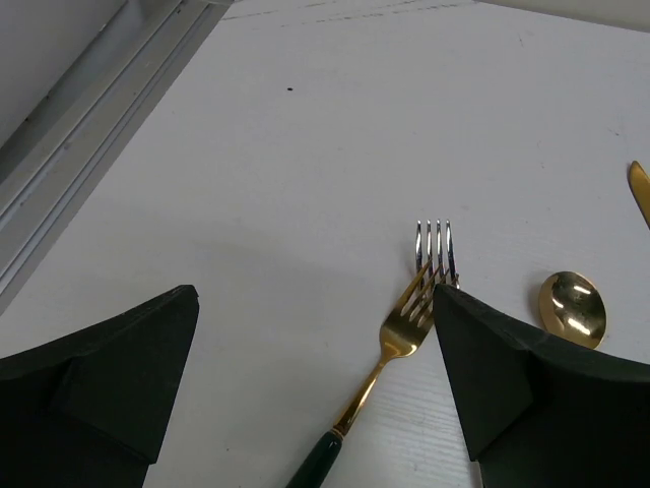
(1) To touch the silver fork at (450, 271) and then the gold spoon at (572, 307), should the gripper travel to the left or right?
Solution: Right
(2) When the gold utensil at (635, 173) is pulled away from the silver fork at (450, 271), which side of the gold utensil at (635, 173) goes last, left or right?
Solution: Left
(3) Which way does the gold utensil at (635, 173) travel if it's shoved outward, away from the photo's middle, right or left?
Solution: Right
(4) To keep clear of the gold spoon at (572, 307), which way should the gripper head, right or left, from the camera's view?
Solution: Left
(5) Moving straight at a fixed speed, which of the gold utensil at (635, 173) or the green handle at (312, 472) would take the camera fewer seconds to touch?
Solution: The green handle
